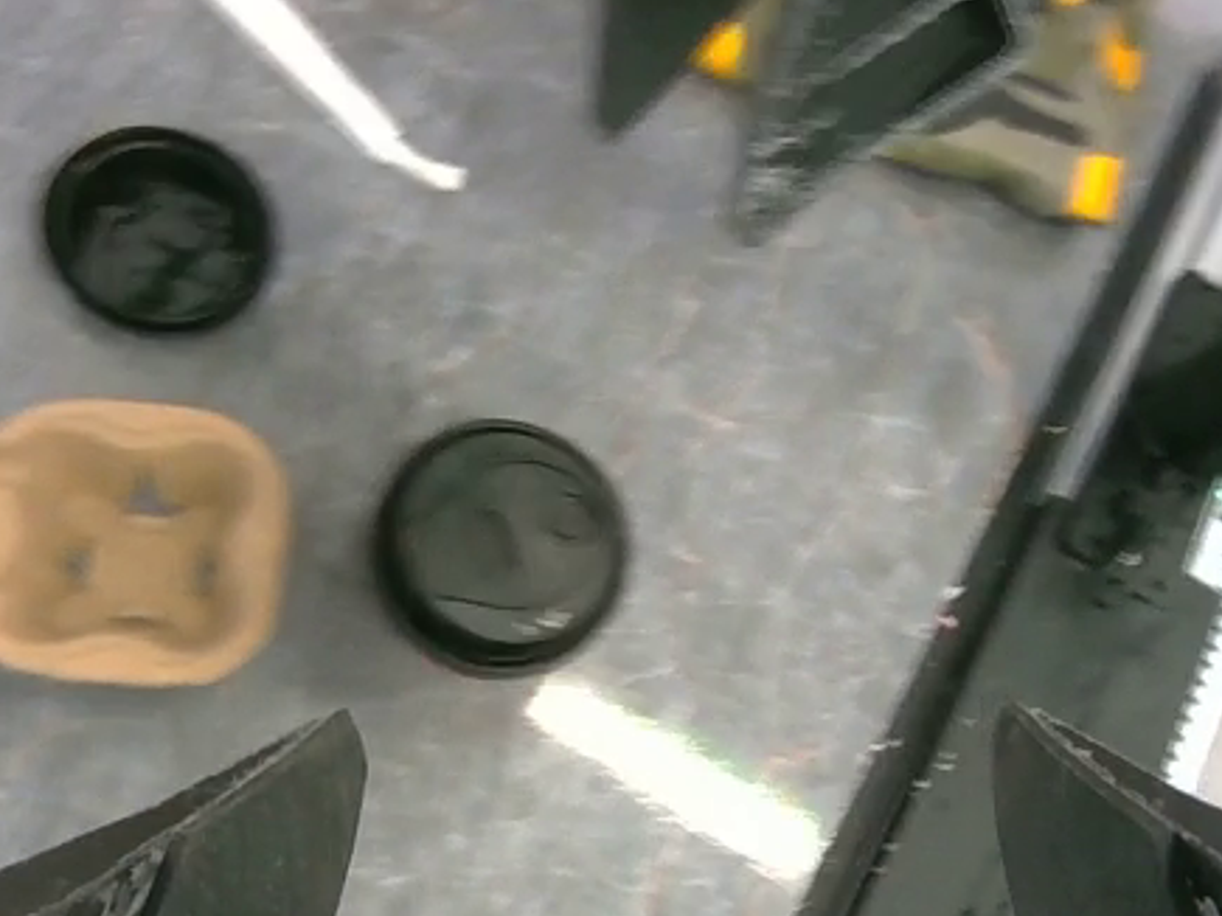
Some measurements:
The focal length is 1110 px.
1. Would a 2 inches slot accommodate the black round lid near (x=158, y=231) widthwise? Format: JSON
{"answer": false}
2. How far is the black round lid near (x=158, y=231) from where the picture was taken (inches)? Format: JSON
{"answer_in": 18}
